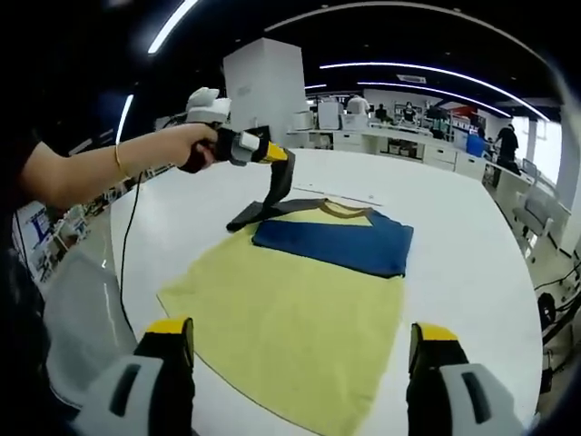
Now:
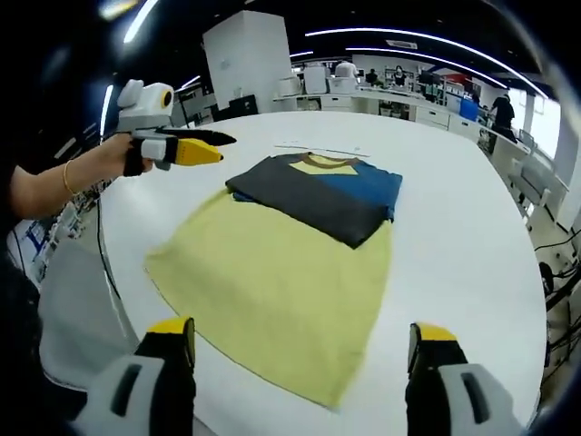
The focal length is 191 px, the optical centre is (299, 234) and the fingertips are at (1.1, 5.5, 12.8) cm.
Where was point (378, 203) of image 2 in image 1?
[390, 256]
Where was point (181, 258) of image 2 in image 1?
[196, 294]
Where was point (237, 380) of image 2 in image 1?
[251, 414]
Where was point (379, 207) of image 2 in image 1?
[392, 260]
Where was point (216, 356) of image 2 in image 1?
[231, 392]
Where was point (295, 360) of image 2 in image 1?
[309, 400]
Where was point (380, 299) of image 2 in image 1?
[391, 344]
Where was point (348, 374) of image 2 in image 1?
[359, 413]
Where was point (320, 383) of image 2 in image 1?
[331, 419]
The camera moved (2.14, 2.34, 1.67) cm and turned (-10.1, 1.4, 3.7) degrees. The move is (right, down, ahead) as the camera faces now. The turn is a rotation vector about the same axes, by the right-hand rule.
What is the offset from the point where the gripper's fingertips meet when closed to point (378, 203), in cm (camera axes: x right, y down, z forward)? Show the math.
Match in image 1: (390, 256)
Lens distortion: too large to triangulate
Depth by eye ≈ 28.3 cm
Right of the camera ≈ 12.5 cm
Down from the camera ≈ -4.9 cm
Offset = (right, down, depth) - fingertips = (12.5, -4.9, 28.3) - (1.1, 5.5, 12.8) = (11.4, -10.4, 15.5) cm
Would the fingertips close on that exact spot? no
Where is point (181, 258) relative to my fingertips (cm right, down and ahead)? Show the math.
Match in image 1: (196, 294)
Lens distortion: too large to triangulate
Depth by eye ≈ 26.6 cm
Right of the camera ≈ -19.1 cm
Down from the camera ≈ 3.8 cm
Offset = (right, down, depth) - fingertips = (-19.1, 3.8, 26.6) - (1.1, 5.5, 12.8) = (-20.2, -1.7, 13.8) cm
Would the fingertips close on that exact spot? no
